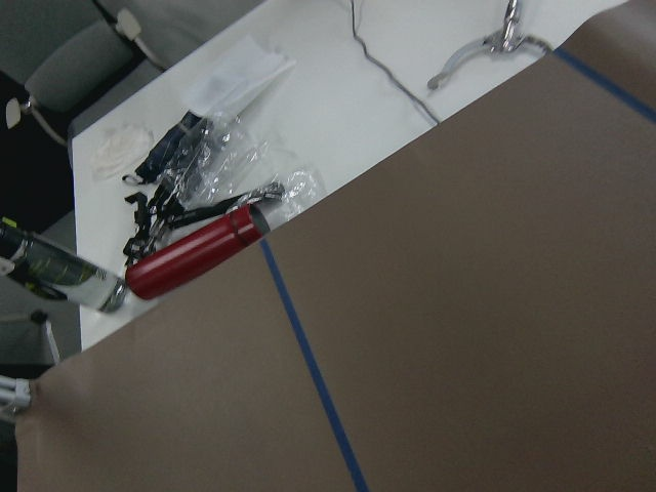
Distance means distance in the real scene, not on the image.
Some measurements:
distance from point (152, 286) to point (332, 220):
31.5 cm
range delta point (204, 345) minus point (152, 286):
-15.2 cm
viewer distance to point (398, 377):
43.5 cm
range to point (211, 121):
83.9 cm
